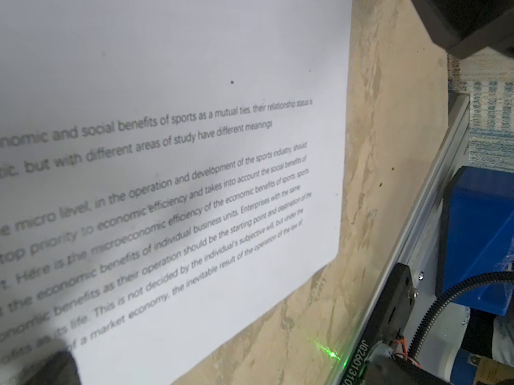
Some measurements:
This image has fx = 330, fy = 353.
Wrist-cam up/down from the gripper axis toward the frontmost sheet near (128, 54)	up
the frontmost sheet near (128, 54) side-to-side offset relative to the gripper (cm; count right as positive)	-2.5
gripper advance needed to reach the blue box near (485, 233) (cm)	22.1
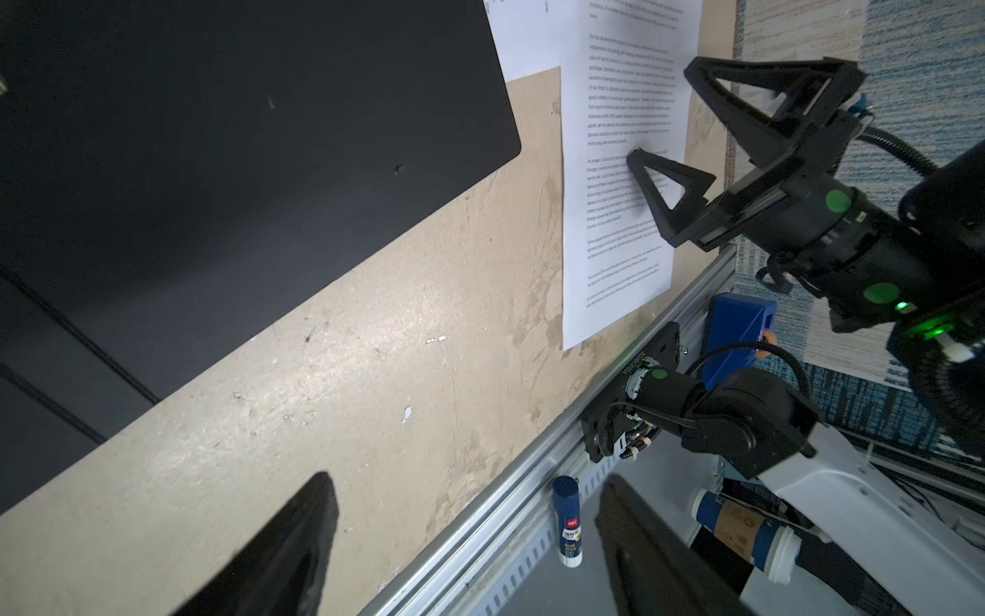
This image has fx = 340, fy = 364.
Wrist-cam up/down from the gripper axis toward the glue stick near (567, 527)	down
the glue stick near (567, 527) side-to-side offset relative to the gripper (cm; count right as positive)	+9.3
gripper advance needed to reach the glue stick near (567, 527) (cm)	14.9
